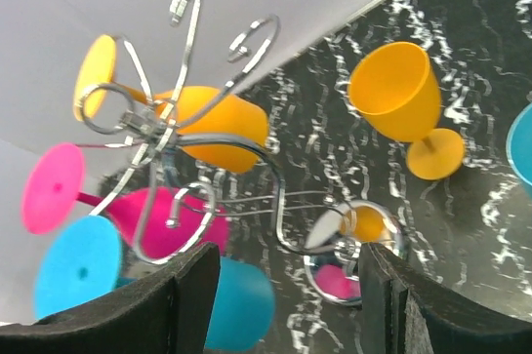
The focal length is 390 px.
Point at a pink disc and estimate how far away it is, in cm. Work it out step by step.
Pixel: (53, 187)
Edges: (31, 231), (74, 145)
Apparent span = √((74 − 31)² + (231 − 145)²) = 96 px
Physical span ≈ 7.4 cm
Distance = focal length × physical span / apparent span = 390 × 7.4 / 96 = 30.1 cm
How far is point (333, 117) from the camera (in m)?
0.625
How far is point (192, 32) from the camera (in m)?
0.268
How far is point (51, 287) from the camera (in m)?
0.239
